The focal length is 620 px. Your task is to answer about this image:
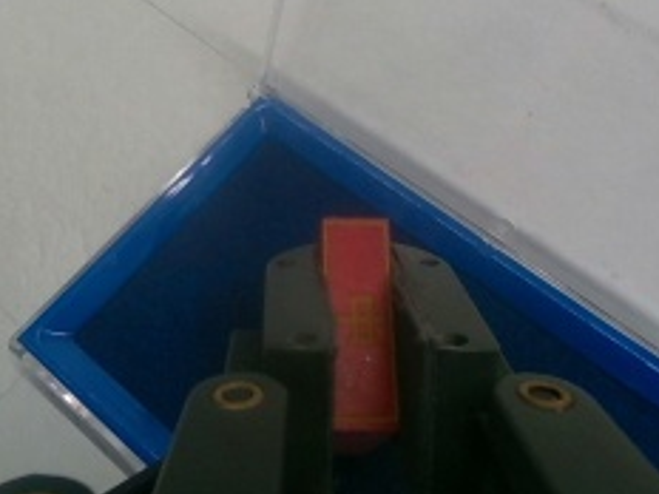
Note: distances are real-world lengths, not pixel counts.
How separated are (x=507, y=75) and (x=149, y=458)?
0.137 metres

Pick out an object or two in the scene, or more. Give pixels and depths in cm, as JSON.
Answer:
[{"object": "lid", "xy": [552, 69], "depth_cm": 17.8}, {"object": "small red-orange block", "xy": [365, 336], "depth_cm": 9.3}, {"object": "blue floor", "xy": [166, 308], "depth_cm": 13.2}]

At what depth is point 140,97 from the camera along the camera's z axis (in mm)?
174

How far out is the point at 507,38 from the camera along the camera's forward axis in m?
0.183

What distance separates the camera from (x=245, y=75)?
0.177 metres

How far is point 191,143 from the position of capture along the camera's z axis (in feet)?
0.552

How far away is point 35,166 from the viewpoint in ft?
0.542

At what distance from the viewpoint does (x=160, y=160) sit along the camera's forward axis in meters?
0.166

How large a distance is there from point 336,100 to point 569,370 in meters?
0.093

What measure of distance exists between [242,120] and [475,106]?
6.6cm

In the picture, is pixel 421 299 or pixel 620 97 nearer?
pixel 421 299

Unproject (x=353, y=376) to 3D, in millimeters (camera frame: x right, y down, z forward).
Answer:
(3, 19, 90)

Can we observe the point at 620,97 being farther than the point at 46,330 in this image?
Yes

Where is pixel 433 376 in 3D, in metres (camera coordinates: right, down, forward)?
(0.013, 0.016, 0.076)

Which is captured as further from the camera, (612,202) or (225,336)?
(612,202)

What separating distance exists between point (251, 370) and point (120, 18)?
0.147 meters

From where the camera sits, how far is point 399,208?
0.142 meters

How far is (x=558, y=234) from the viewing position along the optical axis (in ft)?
0.519
